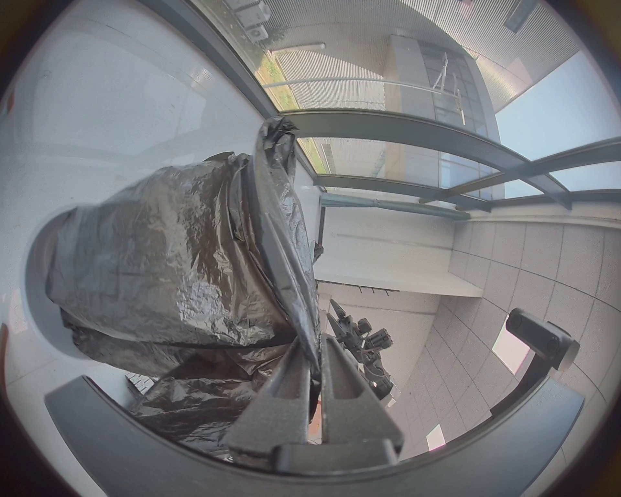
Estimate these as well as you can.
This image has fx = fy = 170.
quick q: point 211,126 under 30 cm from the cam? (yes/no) No
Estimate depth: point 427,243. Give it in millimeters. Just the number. 2509
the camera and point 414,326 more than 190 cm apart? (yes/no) Yes
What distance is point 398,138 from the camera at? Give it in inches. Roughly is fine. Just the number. 31
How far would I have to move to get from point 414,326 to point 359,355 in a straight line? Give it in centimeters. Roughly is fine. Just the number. 356
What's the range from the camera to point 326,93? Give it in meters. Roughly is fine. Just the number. 0.69
